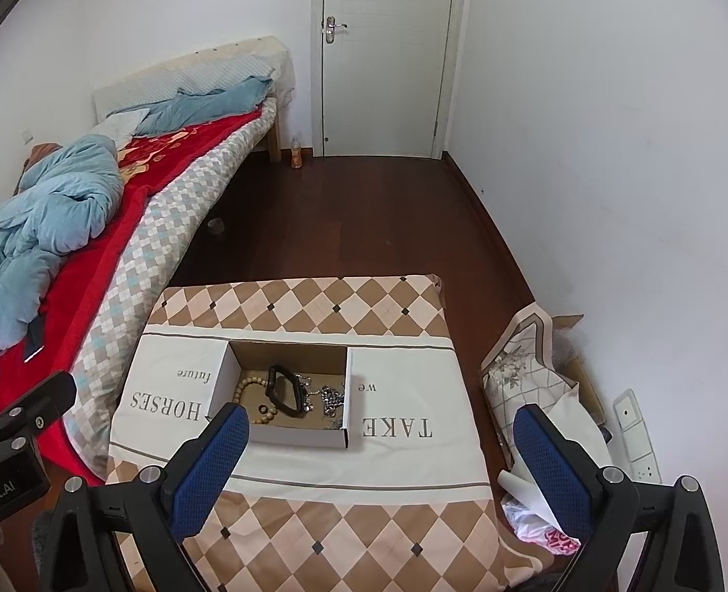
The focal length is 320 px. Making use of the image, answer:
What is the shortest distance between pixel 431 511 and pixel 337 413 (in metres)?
0.18

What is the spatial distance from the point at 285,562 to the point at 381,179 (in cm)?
193.1

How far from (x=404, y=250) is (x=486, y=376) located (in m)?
0.77

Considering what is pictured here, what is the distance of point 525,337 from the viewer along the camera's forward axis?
72.1 cm

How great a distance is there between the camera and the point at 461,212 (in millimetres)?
1657

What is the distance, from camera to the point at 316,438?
0.36 meters

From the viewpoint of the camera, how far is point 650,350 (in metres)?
0.51

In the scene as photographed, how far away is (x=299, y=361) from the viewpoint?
44.5cm

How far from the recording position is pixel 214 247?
1402mm

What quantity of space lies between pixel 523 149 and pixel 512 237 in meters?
0.39

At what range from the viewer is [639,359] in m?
0.55

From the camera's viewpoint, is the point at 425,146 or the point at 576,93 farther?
the point at 425,146

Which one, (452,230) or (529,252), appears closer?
(529,252)

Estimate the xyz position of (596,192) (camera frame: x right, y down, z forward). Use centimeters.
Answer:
(65.6, -30.9, 69.7)

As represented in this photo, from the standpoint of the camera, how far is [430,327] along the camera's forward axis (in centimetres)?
53.2

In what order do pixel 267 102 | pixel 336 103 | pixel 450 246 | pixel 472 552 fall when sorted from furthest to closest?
pixel 336 103 → pixel 267 102 → pixel 450 246 → pixel 472 552

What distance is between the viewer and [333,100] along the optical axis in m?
1.84

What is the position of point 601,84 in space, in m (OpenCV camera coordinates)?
(0.658, -0.624, 0.564)

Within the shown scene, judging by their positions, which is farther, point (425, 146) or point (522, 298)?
point (425, 146)

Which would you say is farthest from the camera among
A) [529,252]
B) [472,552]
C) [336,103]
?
[336,103]

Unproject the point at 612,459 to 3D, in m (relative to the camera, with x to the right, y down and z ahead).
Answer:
(0.658, 0.426, 0.570)

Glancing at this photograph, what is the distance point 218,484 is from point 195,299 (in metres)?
0.57

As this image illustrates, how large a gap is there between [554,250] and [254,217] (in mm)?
1399
